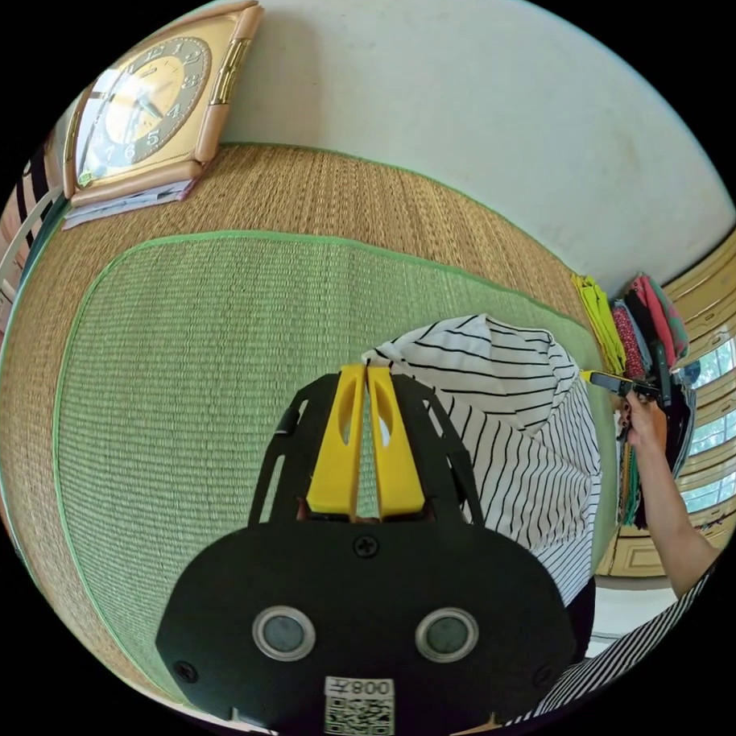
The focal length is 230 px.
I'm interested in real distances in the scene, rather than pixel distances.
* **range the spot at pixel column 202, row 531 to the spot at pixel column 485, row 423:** 10.6 in
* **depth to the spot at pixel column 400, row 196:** 10.8 in
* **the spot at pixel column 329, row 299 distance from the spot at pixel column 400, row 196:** 9.0 in
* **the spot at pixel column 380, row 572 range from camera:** 1.6 in
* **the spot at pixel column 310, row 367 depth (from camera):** 6.6 in
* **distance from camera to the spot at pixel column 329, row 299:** 7.4 in
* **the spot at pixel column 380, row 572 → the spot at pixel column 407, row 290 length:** 8.8 in
